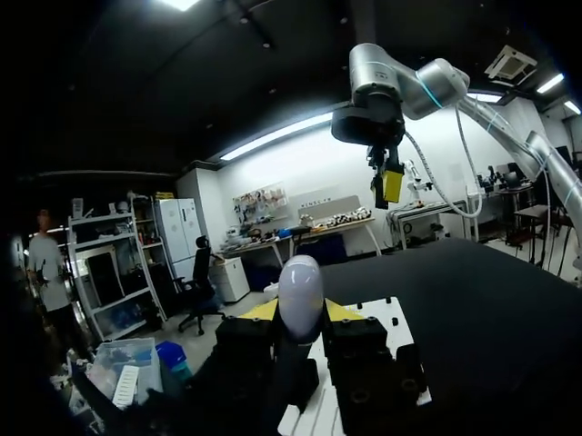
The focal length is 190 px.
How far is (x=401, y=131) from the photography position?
0.221 meters

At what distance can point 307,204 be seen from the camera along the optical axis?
3.289 m

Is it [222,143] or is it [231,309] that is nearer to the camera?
[231,309]

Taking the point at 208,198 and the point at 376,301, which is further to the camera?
the point at 208,198

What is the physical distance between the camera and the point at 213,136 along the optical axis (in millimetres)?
3339

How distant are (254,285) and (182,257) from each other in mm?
1324

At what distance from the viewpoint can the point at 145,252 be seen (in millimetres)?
2264

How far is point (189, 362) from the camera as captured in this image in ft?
3.877

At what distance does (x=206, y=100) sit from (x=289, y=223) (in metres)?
2.720

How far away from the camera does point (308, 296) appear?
0.085 meters

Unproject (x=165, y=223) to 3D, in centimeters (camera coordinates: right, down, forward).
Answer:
(-227.6, -7.9, 253.4)

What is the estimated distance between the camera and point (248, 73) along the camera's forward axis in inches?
84.09

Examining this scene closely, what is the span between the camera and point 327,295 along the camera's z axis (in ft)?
1.586

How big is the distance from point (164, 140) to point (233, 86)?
1.874 metres

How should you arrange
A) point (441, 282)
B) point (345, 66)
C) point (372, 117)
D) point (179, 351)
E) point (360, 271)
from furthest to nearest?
point (345, 66)
point (179, 351)
point (360, 271)
point (441, 282)
point (372, 117)

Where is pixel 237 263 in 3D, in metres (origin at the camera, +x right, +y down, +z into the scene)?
(-1.031, 0.544, 2.814)

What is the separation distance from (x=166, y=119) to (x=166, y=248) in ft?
7.610

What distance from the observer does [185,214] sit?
300.2 cm

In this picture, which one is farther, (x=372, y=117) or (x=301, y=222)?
(x=301, y=222)

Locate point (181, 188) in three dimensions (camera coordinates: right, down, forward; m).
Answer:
(-2.667, -0.874, 3.482)

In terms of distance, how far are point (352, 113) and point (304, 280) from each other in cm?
24.7

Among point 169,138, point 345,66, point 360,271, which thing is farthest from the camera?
point 169,138

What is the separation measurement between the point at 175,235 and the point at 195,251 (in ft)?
1.614
